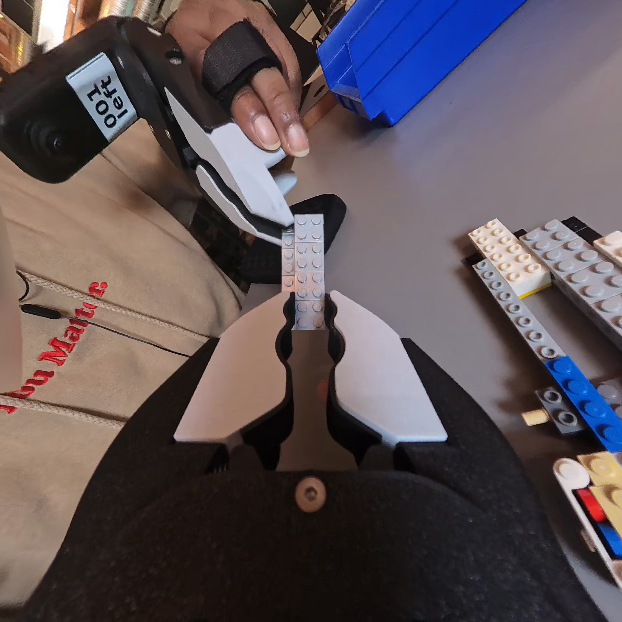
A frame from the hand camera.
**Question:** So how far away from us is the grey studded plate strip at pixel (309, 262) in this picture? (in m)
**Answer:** That's 0.144 m.

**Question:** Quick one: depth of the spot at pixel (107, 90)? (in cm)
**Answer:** I'd say 16.2 cm.

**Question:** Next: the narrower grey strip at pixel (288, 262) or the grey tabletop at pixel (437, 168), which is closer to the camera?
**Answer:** It looks like the narrower grey strip is nearer.

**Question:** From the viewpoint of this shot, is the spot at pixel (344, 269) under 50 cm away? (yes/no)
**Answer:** yes

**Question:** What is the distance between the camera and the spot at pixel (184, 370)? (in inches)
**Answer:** 3.2 in.

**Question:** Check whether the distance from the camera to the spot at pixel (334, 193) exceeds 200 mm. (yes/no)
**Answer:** yes

